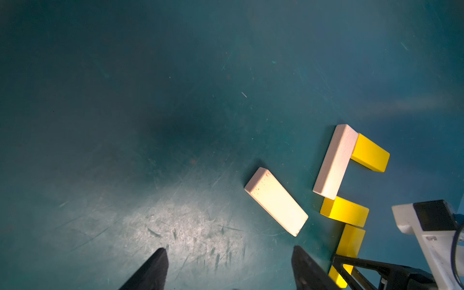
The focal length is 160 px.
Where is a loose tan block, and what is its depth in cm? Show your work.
Position in the image: (276, 200)
Opposite edges: (267, 212), (287, 192)
Span in pixels = sqrt((287 - 267)**2 + (212 - 192)**2) = 28 px
Actual span ~ 2.9 cm
Distance = focal length * actual span / span in pixels = 160 * 2.9 / 28 = 16.6 cm
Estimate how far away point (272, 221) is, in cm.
18.9
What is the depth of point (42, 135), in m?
0.104
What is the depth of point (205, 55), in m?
0.136
